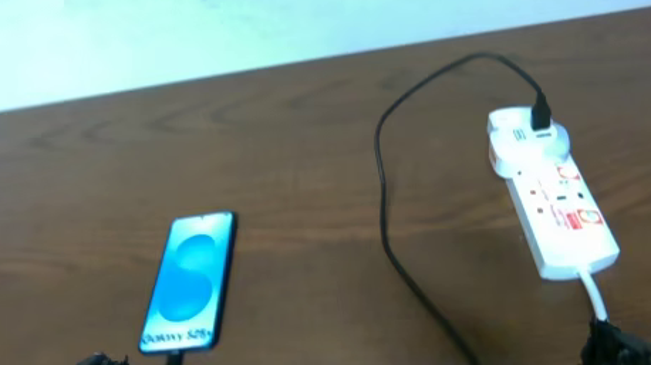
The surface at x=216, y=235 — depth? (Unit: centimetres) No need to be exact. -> It's 49 cm away.
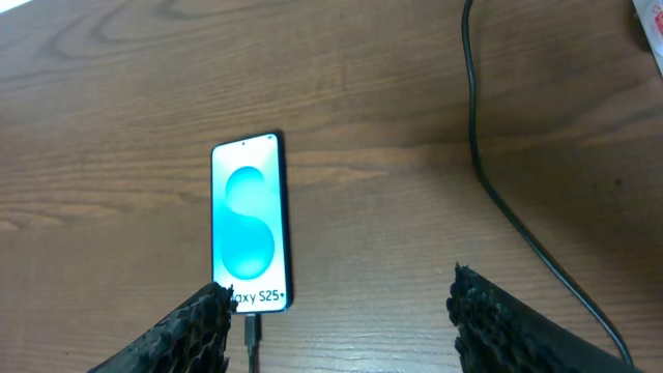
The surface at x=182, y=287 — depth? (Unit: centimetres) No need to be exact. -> It's 32 cm away.
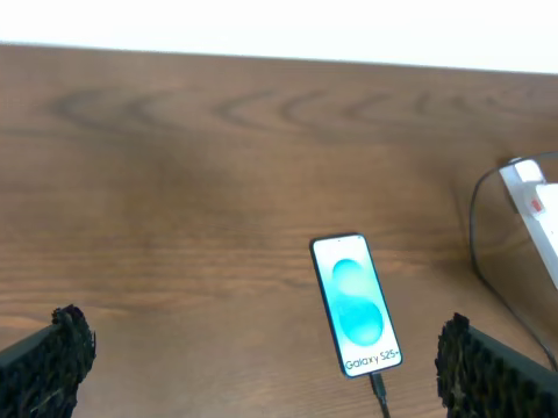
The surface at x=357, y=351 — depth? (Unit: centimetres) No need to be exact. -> It's 42 cm away.
